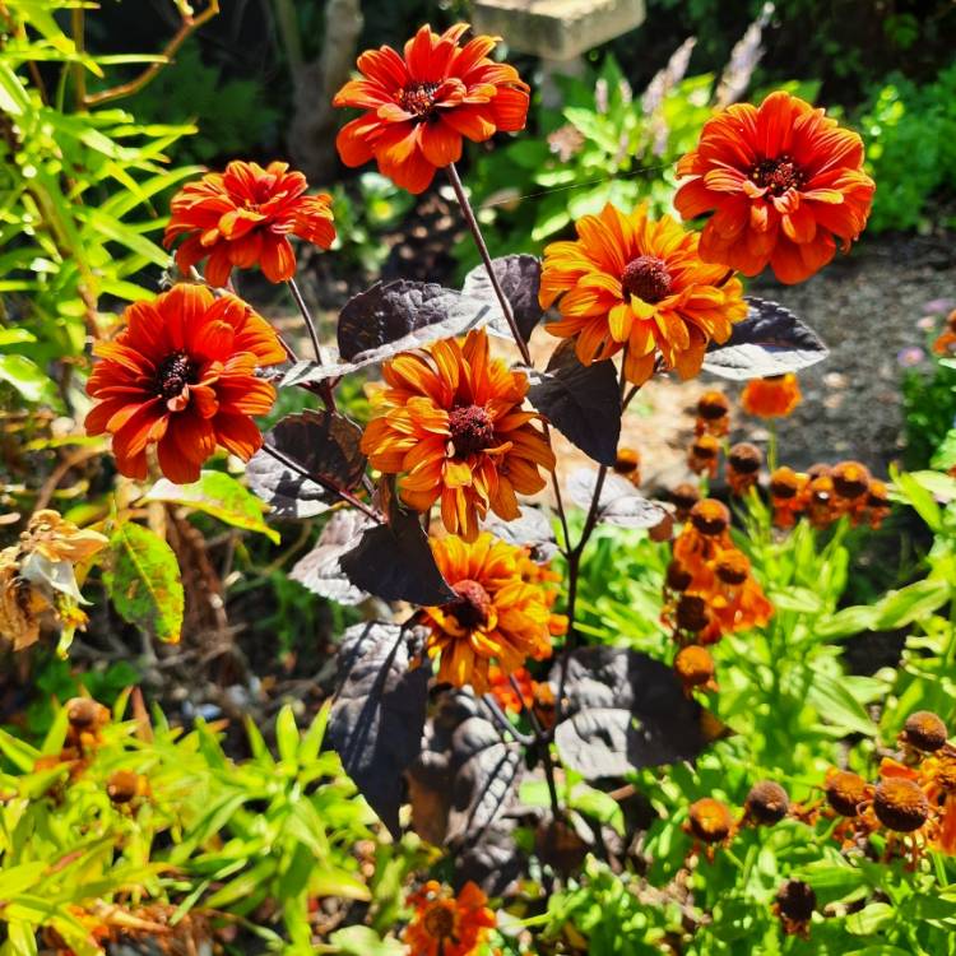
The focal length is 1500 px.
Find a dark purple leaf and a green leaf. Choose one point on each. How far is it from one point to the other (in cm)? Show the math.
Dark purple leaf: at (379, 714), depth ≈ 58.0 cm
Green leaf: at (217, 501), depth ≈ 67.2 cm
Offset in the image plane ≈ 11.3 cm
Depth offset = 67.2 - 58.0 = 9.2 cm
Distance = √(offset in the image plane² + depth offset²) = √(11.3² + 9.2²) = 14.6 cm
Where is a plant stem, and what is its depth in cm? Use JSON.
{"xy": [486, 260], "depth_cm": 54.3}
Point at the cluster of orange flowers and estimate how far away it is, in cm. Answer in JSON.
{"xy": [456, 381], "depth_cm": 51.3}
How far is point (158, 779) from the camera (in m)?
0.72
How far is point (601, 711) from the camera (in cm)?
65.6
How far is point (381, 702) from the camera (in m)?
0.58
